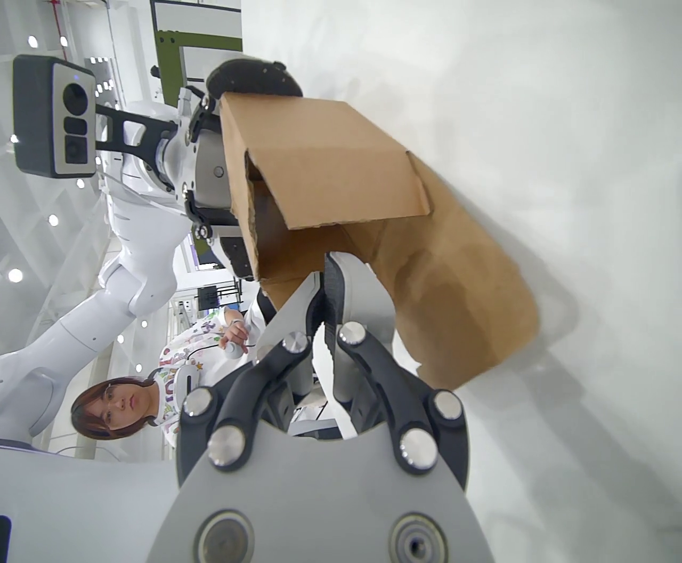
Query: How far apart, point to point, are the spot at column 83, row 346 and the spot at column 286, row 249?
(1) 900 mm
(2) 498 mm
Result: 2
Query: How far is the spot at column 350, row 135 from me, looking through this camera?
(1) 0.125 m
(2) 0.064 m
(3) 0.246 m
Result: 1
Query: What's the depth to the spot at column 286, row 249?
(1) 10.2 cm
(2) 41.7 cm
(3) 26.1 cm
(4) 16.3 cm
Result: 4
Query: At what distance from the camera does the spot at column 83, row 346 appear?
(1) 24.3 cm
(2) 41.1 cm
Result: 2
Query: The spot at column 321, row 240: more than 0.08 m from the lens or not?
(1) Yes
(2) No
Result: 1
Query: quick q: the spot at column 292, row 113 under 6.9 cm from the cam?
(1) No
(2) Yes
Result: 1
